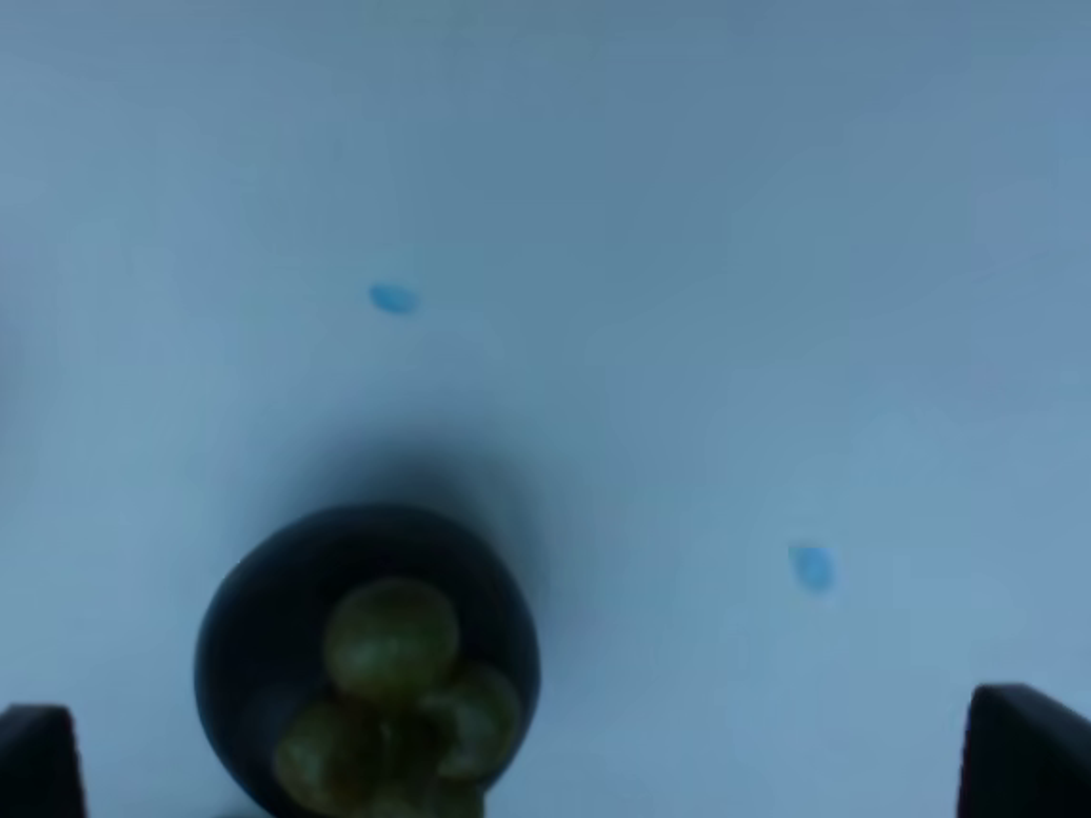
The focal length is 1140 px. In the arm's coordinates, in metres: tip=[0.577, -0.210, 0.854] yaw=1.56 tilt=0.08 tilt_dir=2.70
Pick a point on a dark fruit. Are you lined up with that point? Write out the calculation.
Dark fruit: at (393, 632)
Where the gripper would land: (483, 424)
Error right in the picture ≈ -0.018 m
Error up in the picture ≈ -0.019 m
Picture right, in the arm's axes = (cos(yaw), sin(yaw)) = (cos(1.56), sin(1.56)) = (0.011, 1.000)
Picture up, in the arm's axes = (-sin(yaw), cos(yaw)) = (-1.000, 0.011)
Move = error right × picture right + error up × picture up = -0.018 × (0.011, 1.000) + (-0.019) × (-1.000, 0.011) = (0.019, -0.018) m
Target = tip + move = (0.577, -0.210) + (0.019, -0.018) = (0.596, -0.228) m
Length of the move = √(0.019² + (-0.018)²) = 0.026 m
Lined up (within 0.02 m)? 0.026 ≥ 0.02, so no
